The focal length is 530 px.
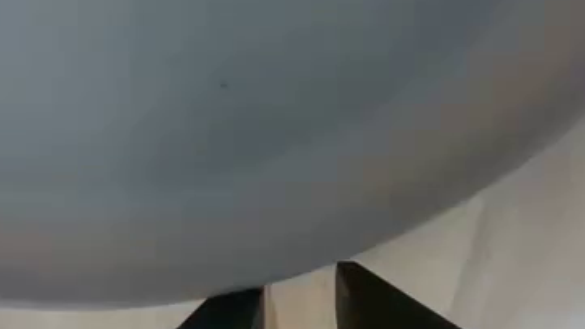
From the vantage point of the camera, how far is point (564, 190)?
11.0cm

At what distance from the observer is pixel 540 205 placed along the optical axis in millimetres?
112

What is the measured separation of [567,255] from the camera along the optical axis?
0.118 metres

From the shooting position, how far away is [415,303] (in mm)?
85

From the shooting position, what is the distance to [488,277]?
0.398 feet

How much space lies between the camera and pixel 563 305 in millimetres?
125

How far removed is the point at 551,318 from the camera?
0.127 m

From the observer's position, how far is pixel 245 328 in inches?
2.95
